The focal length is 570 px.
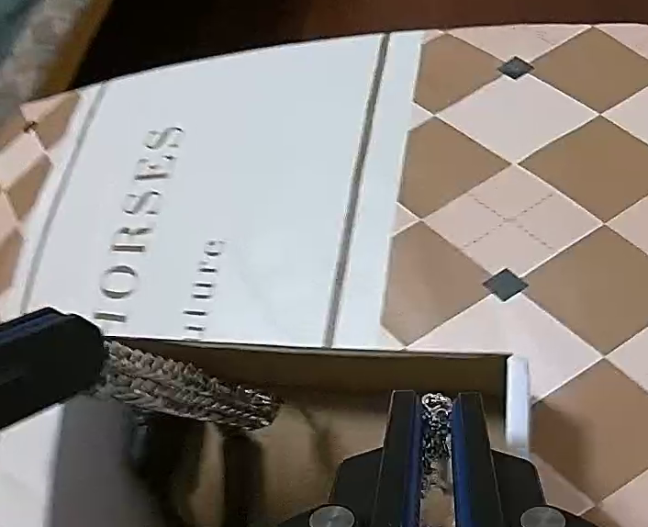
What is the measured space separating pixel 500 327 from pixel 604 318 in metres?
0.044

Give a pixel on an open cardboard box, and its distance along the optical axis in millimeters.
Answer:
(513, 394), 146 millimeters

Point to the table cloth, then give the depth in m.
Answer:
(577, 210), 0.231 m

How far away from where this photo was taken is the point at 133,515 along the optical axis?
0.771ft

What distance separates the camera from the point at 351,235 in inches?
10.57

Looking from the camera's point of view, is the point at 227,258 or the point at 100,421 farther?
the point at 227,258

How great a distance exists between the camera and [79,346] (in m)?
0.131

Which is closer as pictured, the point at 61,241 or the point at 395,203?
the point at 395,203

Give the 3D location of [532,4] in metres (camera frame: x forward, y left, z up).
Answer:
(0.854, -0.342, 0.451)

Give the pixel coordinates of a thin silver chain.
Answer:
(437, 431)

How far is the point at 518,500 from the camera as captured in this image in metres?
0.085

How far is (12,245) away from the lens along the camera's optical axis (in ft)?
1.222

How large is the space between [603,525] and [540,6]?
89.6 centimetres

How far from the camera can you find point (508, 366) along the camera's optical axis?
0.490 ft

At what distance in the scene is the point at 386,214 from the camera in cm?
26.6

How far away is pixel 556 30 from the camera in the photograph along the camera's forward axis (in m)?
0.270

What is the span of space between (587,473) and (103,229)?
0.977 ft

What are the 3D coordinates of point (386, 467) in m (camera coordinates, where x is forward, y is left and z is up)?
(0.093, -0.010, -0.035)

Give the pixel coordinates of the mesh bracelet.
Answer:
(192, 389)

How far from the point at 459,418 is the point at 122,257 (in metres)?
0.259

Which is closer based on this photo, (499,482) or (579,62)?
(499,482)
